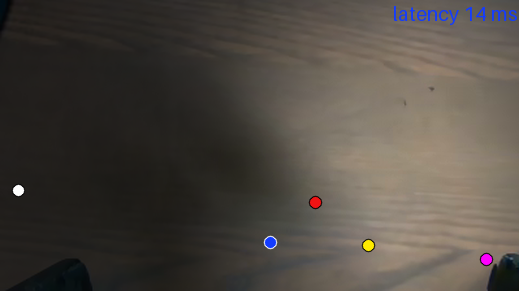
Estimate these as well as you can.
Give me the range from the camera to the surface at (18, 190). 32.1 cm
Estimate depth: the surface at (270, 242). 32.9 cm
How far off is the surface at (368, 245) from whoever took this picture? 33.7 cm
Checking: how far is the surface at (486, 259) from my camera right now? 34.6 cm
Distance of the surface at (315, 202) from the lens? 34.7 cm
